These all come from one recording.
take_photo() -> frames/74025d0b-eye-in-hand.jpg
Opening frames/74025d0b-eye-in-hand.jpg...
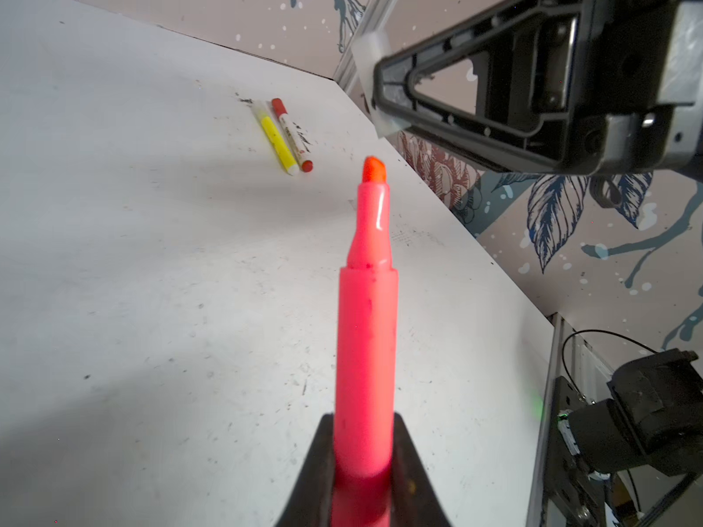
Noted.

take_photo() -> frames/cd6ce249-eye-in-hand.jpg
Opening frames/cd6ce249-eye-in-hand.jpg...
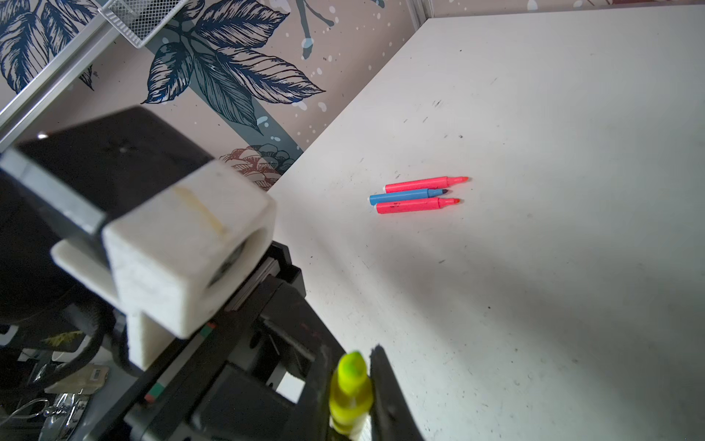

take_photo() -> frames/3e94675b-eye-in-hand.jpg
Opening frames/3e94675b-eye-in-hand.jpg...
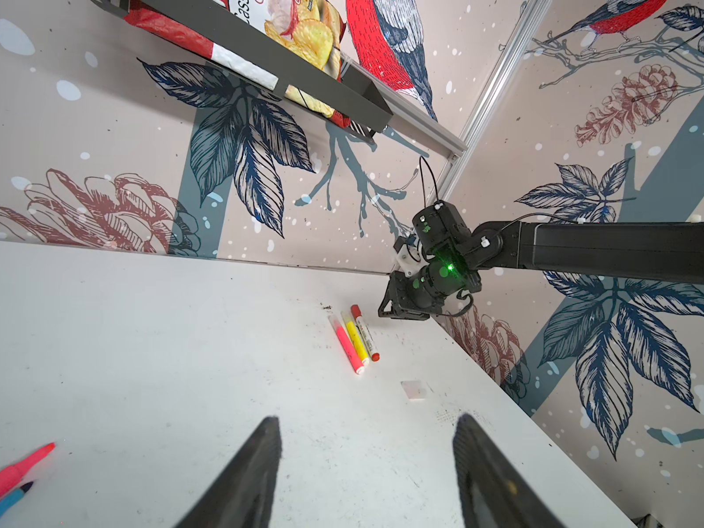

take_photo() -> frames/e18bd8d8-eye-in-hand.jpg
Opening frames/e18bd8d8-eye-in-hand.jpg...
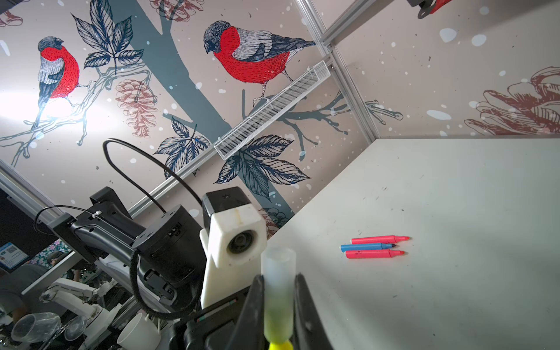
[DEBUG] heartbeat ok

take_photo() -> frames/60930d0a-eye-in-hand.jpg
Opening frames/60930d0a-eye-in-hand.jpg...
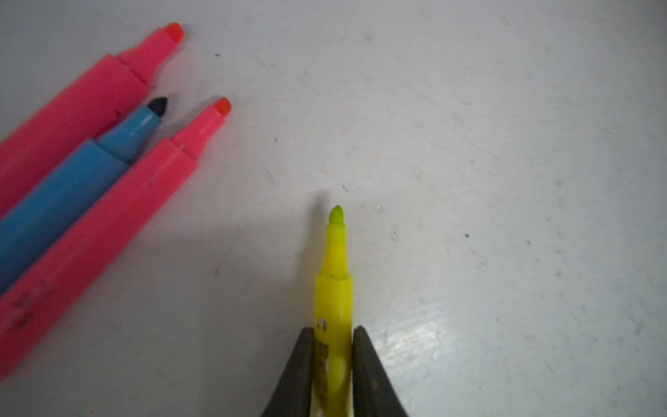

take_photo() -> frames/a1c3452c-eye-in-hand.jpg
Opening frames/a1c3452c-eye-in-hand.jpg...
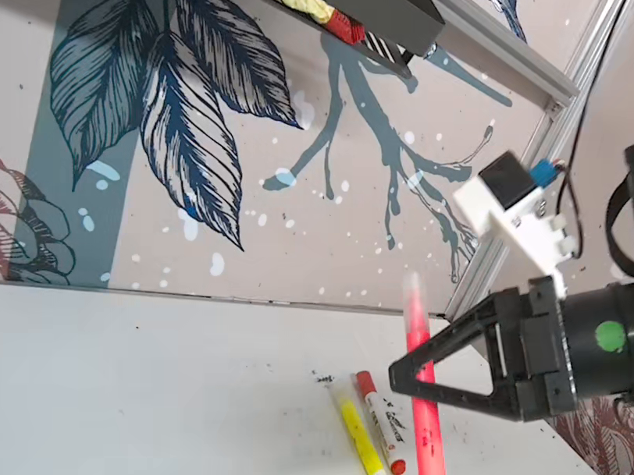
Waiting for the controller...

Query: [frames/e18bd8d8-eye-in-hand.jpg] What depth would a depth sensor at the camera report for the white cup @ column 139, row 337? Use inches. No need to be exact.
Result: ~24 inches
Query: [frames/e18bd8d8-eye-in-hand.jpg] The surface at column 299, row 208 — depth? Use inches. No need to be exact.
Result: ~32 inches
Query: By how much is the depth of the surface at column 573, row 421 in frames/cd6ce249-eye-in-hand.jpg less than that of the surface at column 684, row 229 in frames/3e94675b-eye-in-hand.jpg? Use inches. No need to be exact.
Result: 3 inches
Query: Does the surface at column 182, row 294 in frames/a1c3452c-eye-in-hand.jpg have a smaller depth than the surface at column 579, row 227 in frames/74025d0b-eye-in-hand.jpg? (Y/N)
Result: N
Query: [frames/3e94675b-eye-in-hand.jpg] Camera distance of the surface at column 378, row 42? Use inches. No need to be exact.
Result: ~24 inches
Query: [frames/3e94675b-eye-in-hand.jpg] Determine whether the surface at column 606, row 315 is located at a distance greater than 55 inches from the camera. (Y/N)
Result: N
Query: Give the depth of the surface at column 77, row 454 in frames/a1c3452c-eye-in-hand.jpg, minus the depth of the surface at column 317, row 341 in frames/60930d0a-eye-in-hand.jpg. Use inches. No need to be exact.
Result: 13 inches
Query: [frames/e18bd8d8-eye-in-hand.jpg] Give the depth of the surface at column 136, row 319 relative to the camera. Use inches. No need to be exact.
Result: ~25 inches
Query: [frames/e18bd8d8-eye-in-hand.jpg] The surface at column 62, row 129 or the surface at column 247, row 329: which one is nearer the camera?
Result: the surface at column 247, row 329
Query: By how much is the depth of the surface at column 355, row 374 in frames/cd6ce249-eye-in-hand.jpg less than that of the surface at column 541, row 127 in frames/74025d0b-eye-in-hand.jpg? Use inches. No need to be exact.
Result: 2 inches
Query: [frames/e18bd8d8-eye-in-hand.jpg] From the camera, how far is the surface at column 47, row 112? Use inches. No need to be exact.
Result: ~22 inches
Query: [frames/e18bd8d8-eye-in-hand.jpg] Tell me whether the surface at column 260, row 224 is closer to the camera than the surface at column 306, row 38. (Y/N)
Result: Y
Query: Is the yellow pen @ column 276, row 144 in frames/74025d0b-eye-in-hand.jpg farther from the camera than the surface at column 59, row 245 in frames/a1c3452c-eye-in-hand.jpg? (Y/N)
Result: N
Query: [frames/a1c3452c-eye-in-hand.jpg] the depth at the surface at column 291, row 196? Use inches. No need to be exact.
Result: ~28 inches
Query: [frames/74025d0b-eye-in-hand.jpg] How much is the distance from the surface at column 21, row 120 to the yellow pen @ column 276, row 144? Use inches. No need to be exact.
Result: ~9 inches
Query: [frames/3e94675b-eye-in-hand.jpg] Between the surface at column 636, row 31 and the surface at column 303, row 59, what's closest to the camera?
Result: the surface at column 303, row 59
